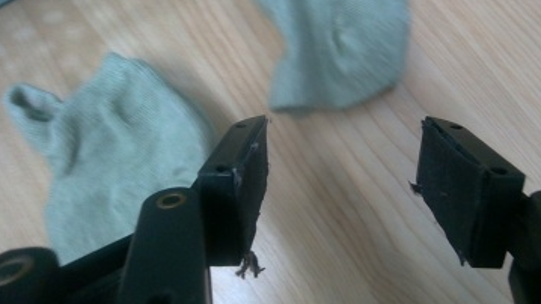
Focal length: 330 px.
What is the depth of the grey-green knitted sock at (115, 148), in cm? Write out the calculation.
Physical size ≈ 5.8 cm
Endpoints: (52, 170), (205, 119)
Size in the image = √((205 − 52)² + (170 − 119)²) = 161 px
Distance = focal length × physical size ÷ size in the image = 330 × 5.8 ÷ 161 = 11.9 cm
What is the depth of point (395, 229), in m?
0.139
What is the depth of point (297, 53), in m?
0.131
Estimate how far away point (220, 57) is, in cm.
15.1
